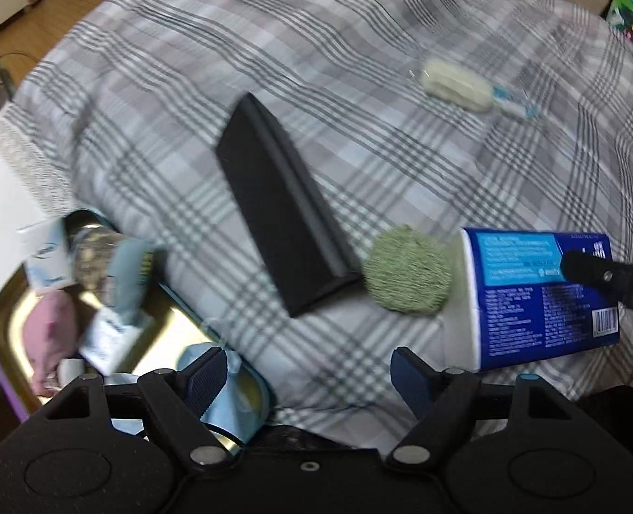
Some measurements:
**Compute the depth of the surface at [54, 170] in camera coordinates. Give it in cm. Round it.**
36 centimeters

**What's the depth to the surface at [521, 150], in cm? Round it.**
32 centimeters

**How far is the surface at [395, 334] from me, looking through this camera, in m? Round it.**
0.25 meters

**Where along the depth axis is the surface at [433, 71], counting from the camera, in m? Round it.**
0.33 meters

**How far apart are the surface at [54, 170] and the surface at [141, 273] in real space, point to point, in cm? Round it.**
27 centimeters

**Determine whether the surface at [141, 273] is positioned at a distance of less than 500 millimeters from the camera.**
yes

